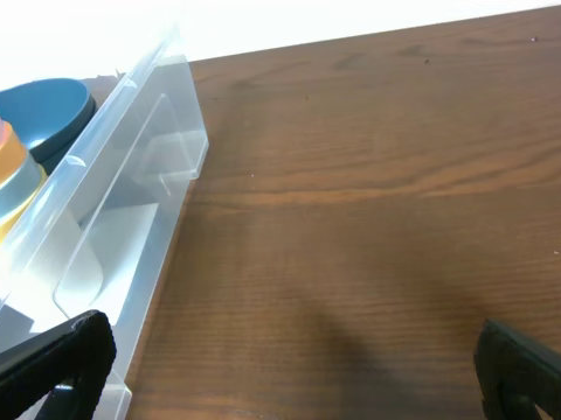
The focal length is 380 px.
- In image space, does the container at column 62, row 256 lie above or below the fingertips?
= above
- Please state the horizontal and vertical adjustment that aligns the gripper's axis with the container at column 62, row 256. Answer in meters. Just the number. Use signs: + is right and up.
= [-0.109, -0.024]
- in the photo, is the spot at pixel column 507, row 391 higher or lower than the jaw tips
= lower
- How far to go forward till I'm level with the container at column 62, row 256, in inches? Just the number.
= 3.2
